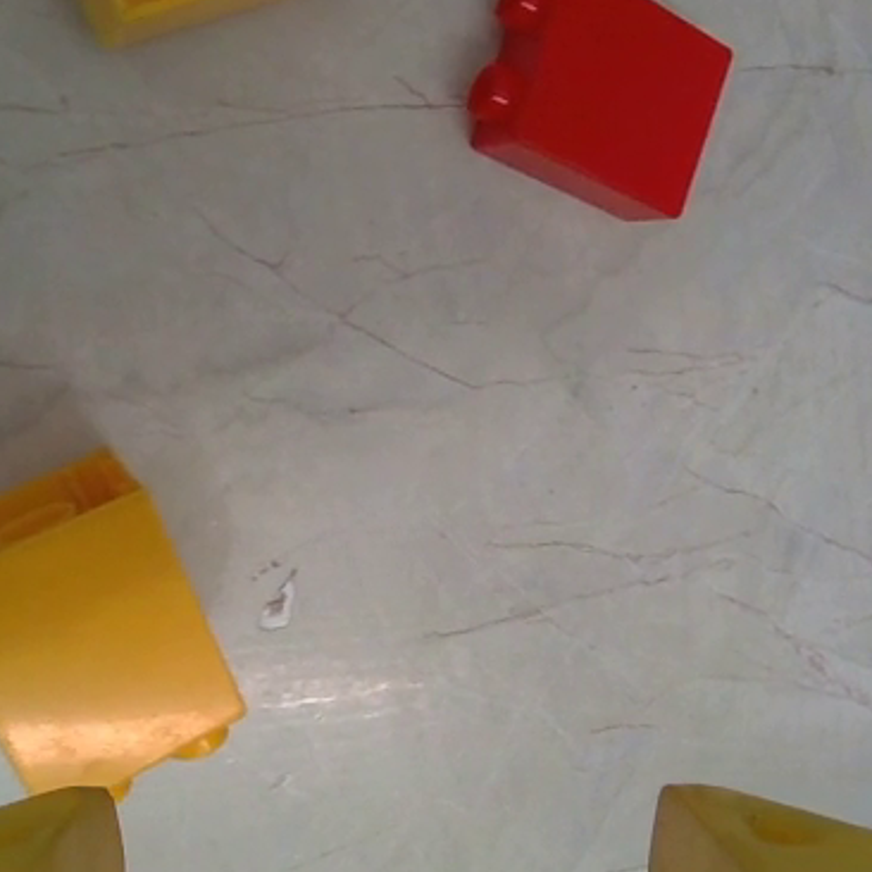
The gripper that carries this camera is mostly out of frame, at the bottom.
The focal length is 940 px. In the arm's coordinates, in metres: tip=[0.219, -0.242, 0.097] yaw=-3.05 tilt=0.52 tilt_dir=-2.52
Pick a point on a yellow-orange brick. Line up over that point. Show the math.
Yellow-orange brick: at (77, 630)
Going straight down, the gripper lands at: (233, 670)
Offset right in the image: about -0.021 m
Offset up in the image: about 0.009 m
Image right, in the arm's axes = (cos(yaw), sin(yaw)) = (cos(-3.05), sin(-3.05)) = (-0.996, -0.091)
Image up, in the arm's axes = (-sin(yaw), cos(yaw)) = (0.091, -0.996)
Move = offset right * image right + offset up * image up = -0.021 * (-0.996, -0.091) + 0.009 * (0.091, -0.996) = (0.022, -0.007) m
New position = tip + move = (0.219, -0.242) + (0.022, -0.007) = (0.241, -0.249) m
Distance to move = sqrt(0.022^2 + (-0.007)^2) = 0.023 m
Lined up before moving (within 0.02 m)? 0.023 >= 0.02, so no
